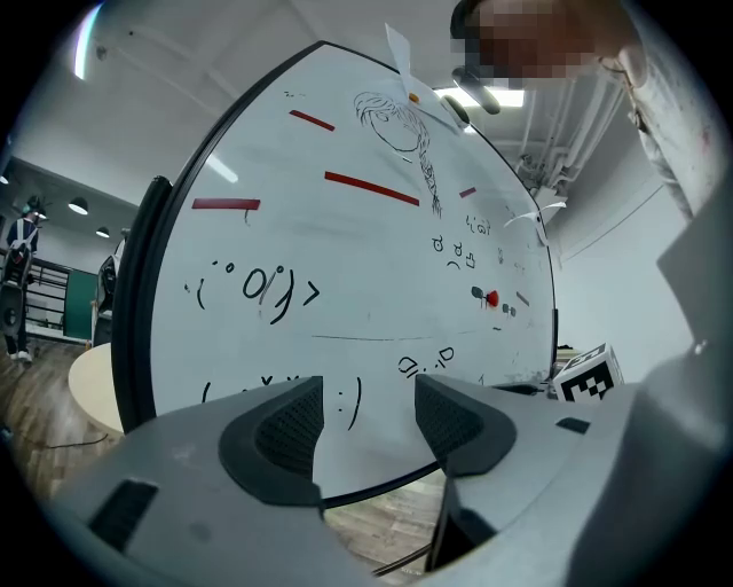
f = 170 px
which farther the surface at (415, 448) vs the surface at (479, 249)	the surface at (479, 249)
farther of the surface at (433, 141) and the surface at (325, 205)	the surface at (433, 141)
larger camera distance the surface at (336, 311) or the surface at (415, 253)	the surface at (415, 253)
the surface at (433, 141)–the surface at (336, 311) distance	0.368 m
